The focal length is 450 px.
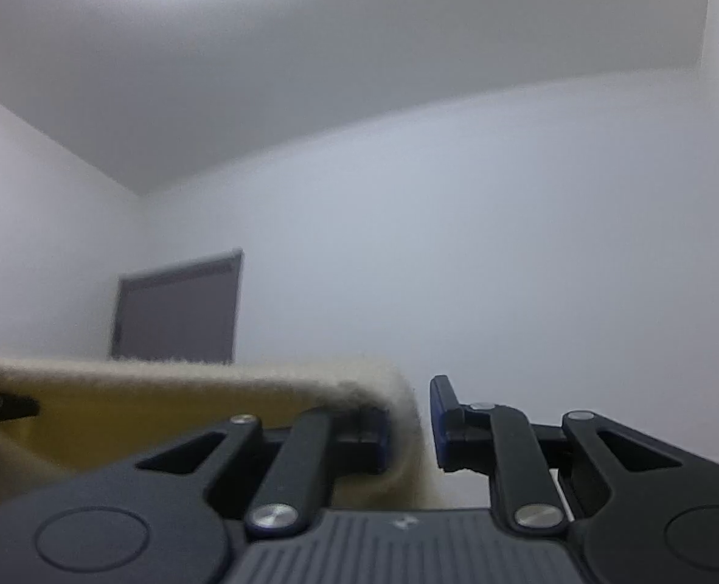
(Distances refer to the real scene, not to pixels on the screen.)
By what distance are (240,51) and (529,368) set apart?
4.944 ft

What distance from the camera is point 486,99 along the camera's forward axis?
1.636 meters

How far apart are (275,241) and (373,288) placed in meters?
0.520

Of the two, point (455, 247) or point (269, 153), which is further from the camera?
point (269, 153)

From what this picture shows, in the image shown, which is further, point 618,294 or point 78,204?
point 78,204

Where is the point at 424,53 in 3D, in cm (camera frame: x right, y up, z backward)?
(21.9, 86.9, -149.9)

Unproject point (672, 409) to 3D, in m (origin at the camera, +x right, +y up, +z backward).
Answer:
(0.883, -0.342, -1.054)

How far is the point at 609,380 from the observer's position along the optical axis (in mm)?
1170

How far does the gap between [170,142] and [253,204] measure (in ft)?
1.888

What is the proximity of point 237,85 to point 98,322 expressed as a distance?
1446 millimetres

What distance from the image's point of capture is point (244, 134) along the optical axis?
1.992m

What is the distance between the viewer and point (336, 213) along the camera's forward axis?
1.784m

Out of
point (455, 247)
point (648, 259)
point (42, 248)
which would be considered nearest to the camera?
point (648, 259)

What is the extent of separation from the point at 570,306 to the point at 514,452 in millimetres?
1356

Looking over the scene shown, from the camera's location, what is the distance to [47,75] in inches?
59.40

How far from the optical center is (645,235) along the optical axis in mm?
1232

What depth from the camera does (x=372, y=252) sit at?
5.439ft

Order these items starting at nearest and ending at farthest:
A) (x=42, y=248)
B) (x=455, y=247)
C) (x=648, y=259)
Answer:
(x=648, y=259), (x=455, y=247), (x=42, y=248)

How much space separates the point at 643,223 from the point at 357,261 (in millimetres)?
1008

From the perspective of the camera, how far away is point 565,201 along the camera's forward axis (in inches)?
54.52

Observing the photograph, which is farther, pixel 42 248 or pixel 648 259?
pixel 42 248

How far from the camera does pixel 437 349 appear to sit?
1443 millimetres

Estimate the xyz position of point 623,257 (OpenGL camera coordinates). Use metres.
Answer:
(0.812, 0.107, -1.248)
